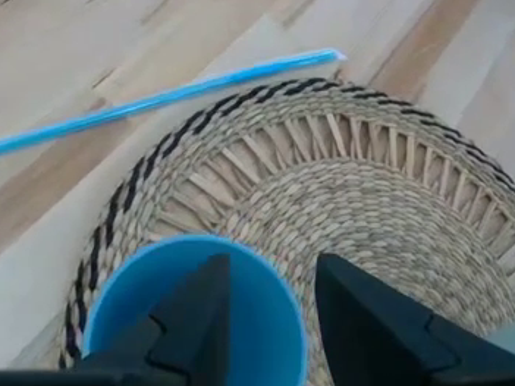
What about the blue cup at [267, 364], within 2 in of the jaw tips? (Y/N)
N.
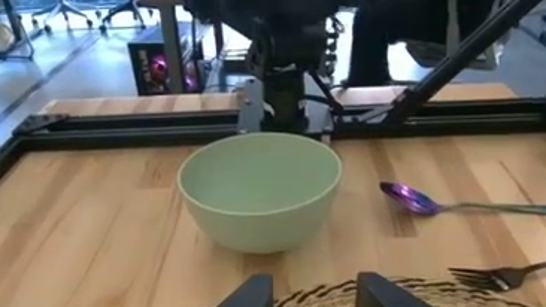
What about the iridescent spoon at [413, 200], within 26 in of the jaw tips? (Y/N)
Y.
